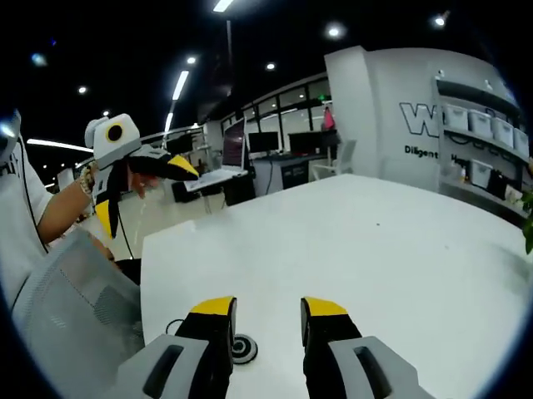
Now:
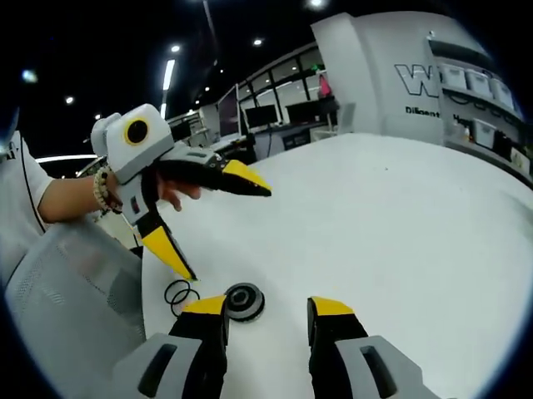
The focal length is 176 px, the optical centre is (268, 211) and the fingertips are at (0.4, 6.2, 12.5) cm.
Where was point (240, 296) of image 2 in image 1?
[238, 345]
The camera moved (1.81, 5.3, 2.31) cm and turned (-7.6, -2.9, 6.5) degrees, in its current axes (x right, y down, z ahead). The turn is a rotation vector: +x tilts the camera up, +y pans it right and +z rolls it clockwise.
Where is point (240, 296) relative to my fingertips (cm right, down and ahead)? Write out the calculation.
Same point in image 1: (238, 345)
Lens distortion: large, but it mostly cancels out here
Corrected for the turn = (238, 345) rotated by (7.6, 2.9, -6.5) degrees = (262, 313)
Shift in x = 262 − 240 = 22 px
Pixels from centre = 262 − 268 = -6 px
Depth = (focal length × move right − pixels from centre × move ahead) ÷ shift = (176 × 1.81 − (-6) × 2.31) ÷ 22 = (318.56 − (-13.86)) ÷ 22 = 332.42 ÷ 22 = 15.1 cm
Right of the camera ≈ -2.7 cm
Down from the camera ≈ 8.0 cm
From the fingertips = (right, down, depth) − fingertips = (-2.7, 8.0, 15.1) − (0.4, 6.2, 12.5) = (-3.1, 1.8, 2.6) cm
Between the fingers? no
